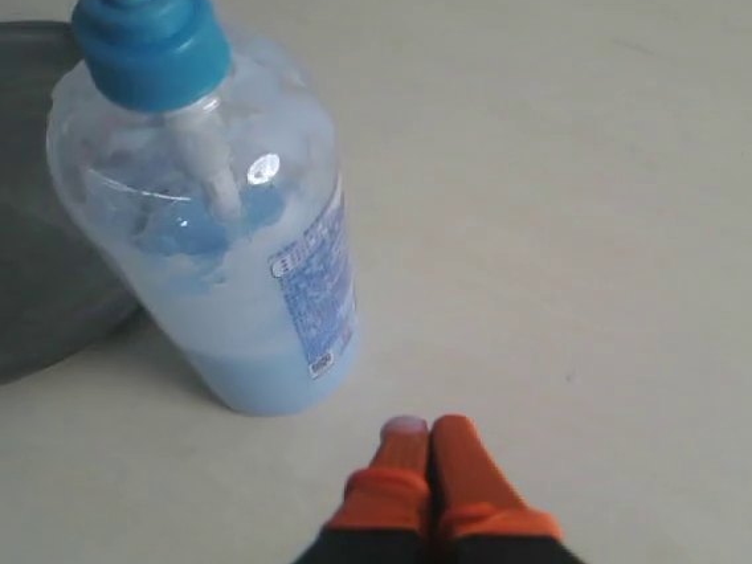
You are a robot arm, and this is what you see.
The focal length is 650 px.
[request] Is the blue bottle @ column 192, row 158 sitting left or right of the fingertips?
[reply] Left, as far as I can tell.
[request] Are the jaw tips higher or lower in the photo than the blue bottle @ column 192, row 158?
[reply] The jaw tips are lower in the photo.
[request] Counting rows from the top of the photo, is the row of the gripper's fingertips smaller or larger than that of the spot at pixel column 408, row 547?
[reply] The row number is smaller for the gripper's fingertips.
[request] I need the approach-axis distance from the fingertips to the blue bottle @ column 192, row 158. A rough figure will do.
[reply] 8 centimetres.
